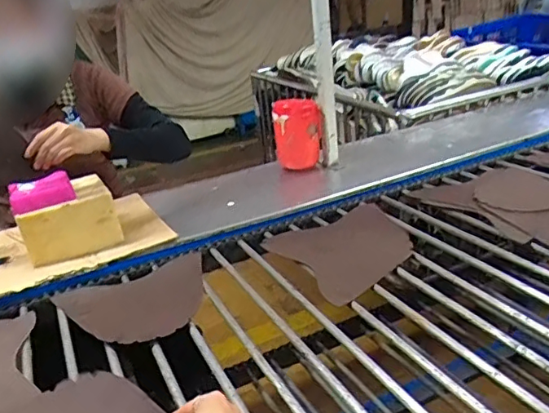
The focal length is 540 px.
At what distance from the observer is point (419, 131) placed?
5.123 ft

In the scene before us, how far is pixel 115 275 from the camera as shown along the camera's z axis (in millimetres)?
974

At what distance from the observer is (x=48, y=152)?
3.138 ft

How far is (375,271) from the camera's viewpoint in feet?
2.896

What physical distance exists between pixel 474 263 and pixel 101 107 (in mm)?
865

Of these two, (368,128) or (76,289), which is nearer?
(76,289)

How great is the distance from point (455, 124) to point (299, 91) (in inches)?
28.84

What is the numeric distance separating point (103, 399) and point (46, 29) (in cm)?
85.9

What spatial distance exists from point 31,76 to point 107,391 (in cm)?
81.1

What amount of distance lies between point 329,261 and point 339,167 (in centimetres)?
47.3

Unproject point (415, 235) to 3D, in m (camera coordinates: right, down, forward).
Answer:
(0.255, 0.052, 0.971)

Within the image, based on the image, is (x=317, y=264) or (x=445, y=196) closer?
(x=317, y=264)

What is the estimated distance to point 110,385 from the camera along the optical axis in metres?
0.650

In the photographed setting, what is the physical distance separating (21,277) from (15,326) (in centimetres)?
11.4

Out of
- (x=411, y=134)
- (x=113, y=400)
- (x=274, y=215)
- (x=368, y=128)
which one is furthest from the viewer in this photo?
(x=368, y=128)

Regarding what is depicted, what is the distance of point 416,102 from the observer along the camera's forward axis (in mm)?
1705

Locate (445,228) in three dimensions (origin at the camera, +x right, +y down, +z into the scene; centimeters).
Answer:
(32.0, 4.2, 100.6)

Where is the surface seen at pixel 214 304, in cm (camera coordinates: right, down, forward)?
(-9.7, 15.8, 86.4)

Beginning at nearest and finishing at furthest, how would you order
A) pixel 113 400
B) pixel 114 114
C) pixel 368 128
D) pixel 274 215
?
pixel 113 400
pixel 274 215
pixel 114 114
pixel 368 128

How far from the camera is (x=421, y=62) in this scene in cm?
185.1

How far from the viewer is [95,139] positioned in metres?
1.024

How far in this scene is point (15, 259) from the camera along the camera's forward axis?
101.1 centimetres

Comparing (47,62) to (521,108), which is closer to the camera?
(47,62)
